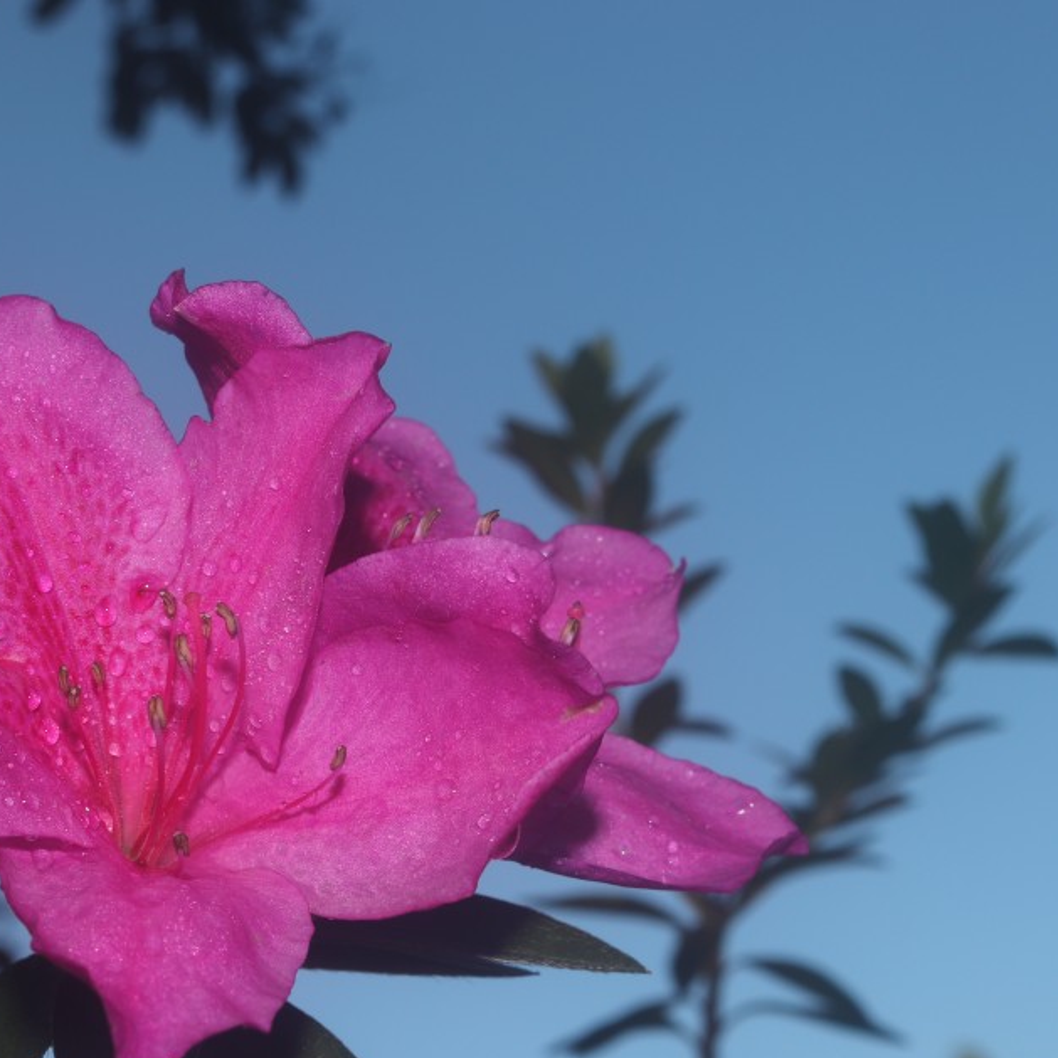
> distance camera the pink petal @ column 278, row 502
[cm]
~24.5 centimeters
